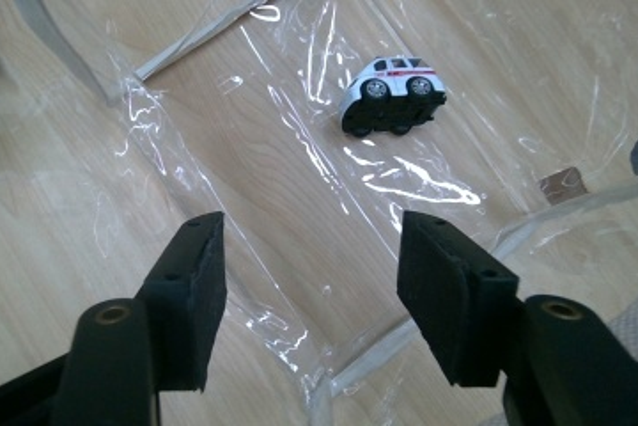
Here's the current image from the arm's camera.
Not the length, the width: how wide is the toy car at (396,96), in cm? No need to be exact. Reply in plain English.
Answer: Side to side, the width of the toy car at (396,96) is about 6 centimetres.
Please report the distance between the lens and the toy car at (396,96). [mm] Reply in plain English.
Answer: From where the picture was taken, the toy car at (396,96) is about 227 millimetres away.
